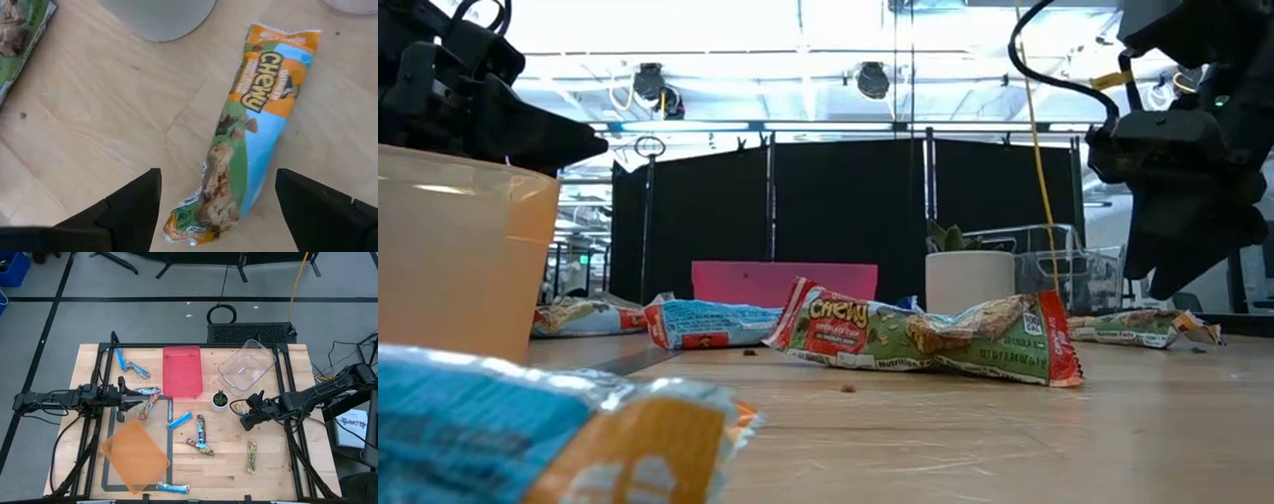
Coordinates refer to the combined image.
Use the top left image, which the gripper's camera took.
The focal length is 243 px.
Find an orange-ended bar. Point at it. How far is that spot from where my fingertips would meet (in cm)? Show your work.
Where the fingertips would meet: at (219, 177), depth: about 10.9 cm
Orange-ended bar: at (246, 131), depth: about 12.5 cm
Forward = object depth - fingertip depth = 12.5 - 10.9 = 1.6 cm
Right of the fingertips: about 1.6 cm
Down from the fingertips: about -2.1 cm
Total distance = sqrt(forward^2 + right^2 + down^2) = sqrt(1.6^2 + 1.6^2 + (-2.1)^2) = 3.1 cm
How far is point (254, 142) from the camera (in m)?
0.12
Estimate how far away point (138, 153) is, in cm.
17.0
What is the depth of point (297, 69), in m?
0.12
